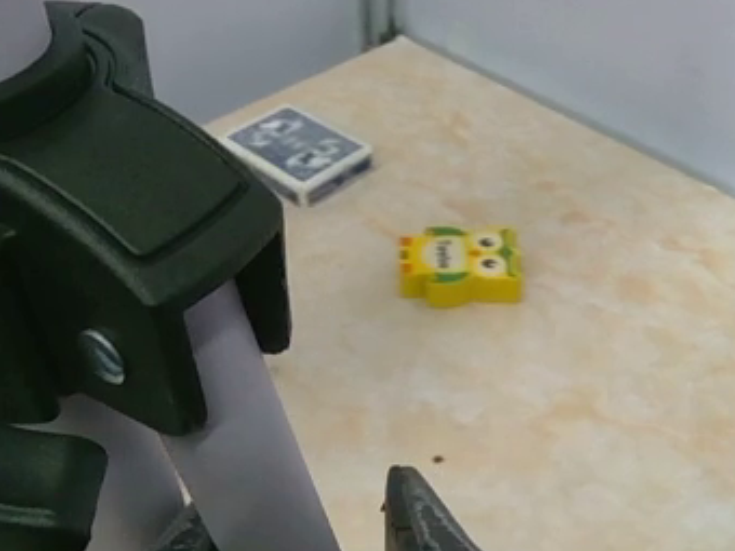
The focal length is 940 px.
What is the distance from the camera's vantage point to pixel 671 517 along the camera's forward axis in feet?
1.386

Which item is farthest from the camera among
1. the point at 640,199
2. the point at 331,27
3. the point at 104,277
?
the point at 331,27

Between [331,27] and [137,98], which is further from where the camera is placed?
[331,27]

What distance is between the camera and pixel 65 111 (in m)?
0.102

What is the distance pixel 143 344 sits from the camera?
0.310 feet

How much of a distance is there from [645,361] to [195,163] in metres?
0.435

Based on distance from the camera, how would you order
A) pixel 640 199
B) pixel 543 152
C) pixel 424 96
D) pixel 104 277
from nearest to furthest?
pixel 104 277
pixel 640 199
pixel 543 152
pixel 424 96

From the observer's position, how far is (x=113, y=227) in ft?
0.305

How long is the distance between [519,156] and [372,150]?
0.335ft

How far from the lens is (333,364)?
0.506 meters

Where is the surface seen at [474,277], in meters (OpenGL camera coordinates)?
(0.060, -0.002, -0.533)

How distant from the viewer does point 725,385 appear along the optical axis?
485 mm

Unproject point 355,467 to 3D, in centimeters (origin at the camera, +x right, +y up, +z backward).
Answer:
(-0.6, -9.4, -45.0)

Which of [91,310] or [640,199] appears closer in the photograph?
[91,310]

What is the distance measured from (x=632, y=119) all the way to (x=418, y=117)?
15.4cm

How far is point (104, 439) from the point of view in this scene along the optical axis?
0.115 meters

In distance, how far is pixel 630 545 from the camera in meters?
0.412

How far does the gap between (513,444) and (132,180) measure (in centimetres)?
38.5

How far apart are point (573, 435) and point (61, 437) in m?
0.392

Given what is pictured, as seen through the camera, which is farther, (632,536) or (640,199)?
(640,199)

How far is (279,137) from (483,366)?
0.241m

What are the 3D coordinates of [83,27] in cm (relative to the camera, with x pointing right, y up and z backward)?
(-3.4, 3.0, -11.4)

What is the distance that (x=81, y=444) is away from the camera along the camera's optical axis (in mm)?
101
